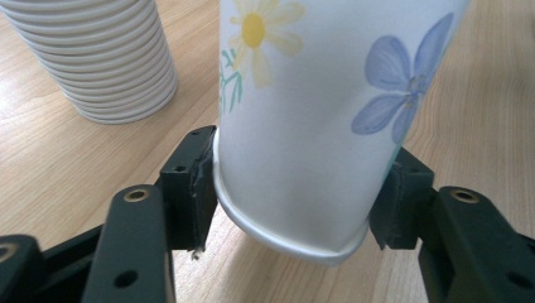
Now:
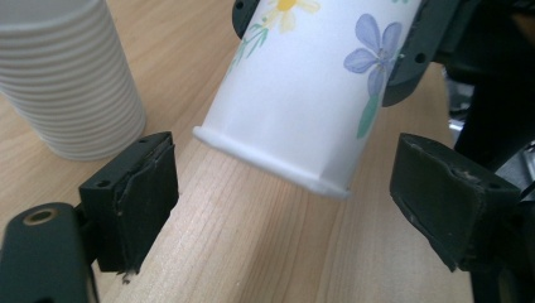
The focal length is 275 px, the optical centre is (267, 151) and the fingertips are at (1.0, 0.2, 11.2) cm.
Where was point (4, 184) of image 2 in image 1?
[28, 142]
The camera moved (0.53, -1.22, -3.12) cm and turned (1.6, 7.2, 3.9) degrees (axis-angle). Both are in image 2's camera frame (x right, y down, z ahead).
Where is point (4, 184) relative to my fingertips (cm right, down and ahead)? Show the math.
In image 1: (28, 142)
Lens distortion: small
Corrected for the turn = (28, 142) rotated by (-1.6, -7.2, -3.9) degrees = (-40, 169)
Parallax in x = -40 - 4 = -44 px
Pixels from centre = -40 - 267 = -307 px
Depth = (focal length * move right - pixels from centre * move ahead) / parallax = (275 * 0.53 - (-307) * (-3.12)) / (-44) = (145.75 - 957.84) / (-44) = -812.09 / (-44) = 18.5 cm
Right of the camera: about -17.9 cm
Down from the camera: about 2.3 cm
From the fingertips = (right, down, depth) - fingertips = (-17.9, 2.3, 18.5) - (1.0, 0.2, 11.2) = (-18.9, 2.1, 7.3) cm
Would closing now pinch that exact spot? no
